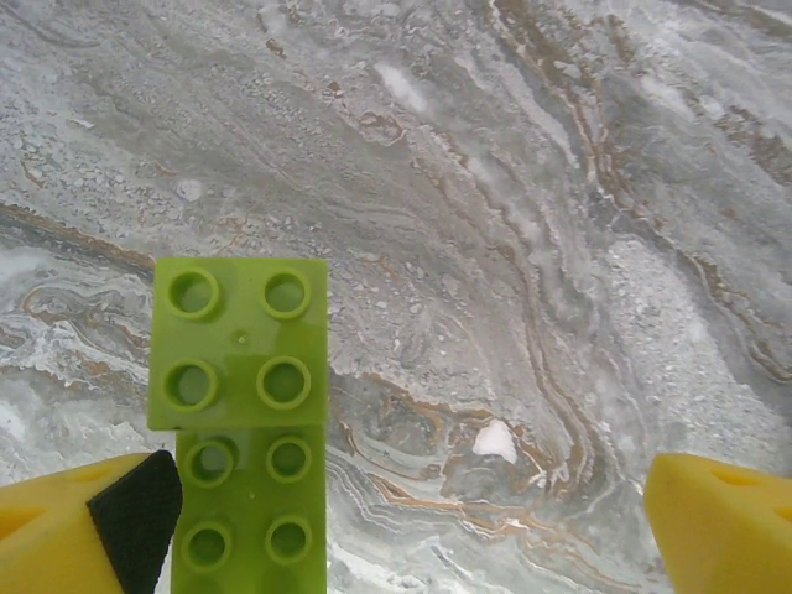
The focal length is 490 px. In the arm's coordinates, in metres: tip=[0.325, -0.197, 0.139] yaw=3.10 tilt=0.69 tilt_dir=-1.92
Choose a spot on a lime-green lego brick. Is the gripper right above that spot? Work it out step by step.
Lime-green lego brick: pixel (235, 318)
Where the gripper would land: (341, 434)
Error right in the image ≈ -0.033 m
Error up in the image ≈ 0.030 m
Image right, in the arm's axes = (cos(yaw), sin(yaw)) = (cos(3.10), sin(3.10)) = (-0.999, 0.042)
Image up, in the arm's axes = (-sin(yaw), cos(yaw)) = (-0.042, -0.999)
Move = error right × image right + error up × image up = -0.033 × (-0.999, 0.042) + 0.030 × (-0.042, -0.999) = (0.032, -0.031) m
New position = tip + move = (0.325, -0.197) + (0.032, -0.031) = (0.357, -0.228) m
Distance to move = √(0.032² + (-0.031)²) = 0.045 m
Lined up (within 0.02 m)? 0.045 ≥ 0.02, so no
